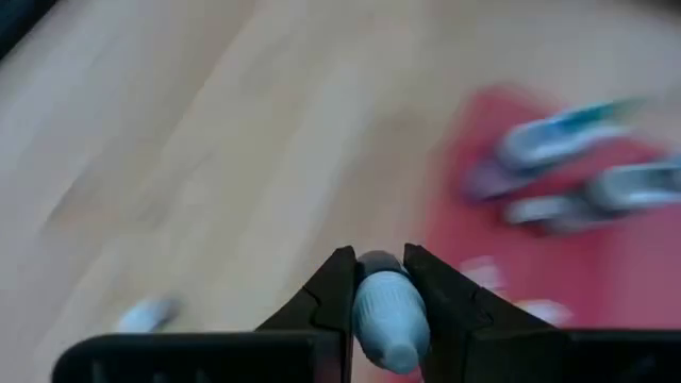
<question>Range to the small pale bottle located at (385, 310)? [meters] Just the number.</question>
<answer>0.070</answer>
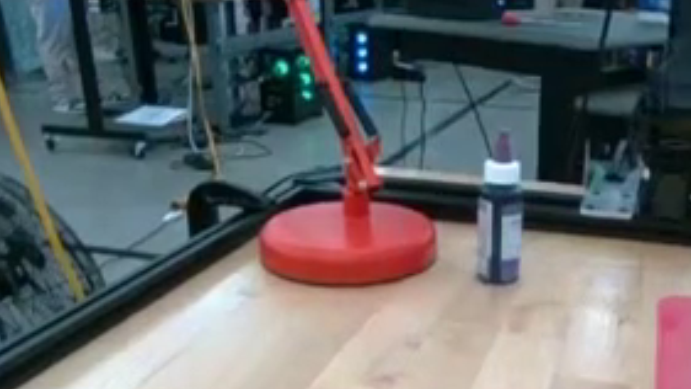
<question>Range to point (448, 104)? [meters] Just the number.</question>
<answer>3.305</answer>
